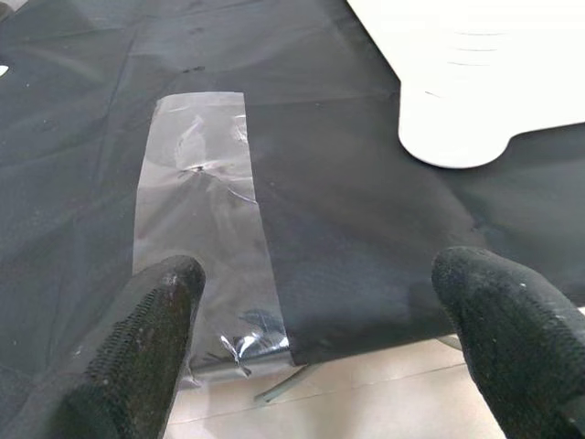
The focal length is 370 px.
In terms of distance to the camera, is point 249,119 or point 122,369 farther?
point 249,119

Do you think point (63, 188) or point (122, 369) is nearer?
point (122, 369)

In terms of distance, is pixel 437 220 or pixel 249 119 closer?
pixel 437 220

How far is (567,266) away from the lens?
16.6 centimetres

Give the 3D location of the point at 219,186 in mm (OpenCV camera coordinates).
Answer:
(-44, -20, 221)

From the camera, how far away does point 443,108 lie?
0.193 m

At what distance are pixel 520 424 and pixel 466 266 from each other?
33 mm

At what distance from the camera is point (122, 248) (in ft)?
0.661

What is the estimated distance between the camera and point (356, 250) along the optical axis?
0.617 ft

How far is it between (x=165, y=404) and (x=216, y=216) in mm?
141

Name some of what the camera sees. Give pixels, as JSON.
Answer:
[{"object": "clear plastic bag", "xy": [196, 230]}]

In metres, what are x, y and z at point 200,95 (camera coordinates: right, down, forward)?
(-0.072, -0.096, 0.286)

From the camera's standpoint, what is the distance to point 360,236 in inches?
7.58

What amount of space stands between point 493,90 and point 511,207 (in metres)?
0.060

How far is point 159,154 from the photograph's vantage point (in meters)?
0.245

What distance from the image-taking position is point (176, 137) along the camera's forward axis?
0.254 metres

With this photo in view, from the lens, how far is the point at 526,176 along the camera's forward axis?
199 mm

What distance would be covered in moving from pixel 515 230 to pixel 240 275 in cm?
13.9
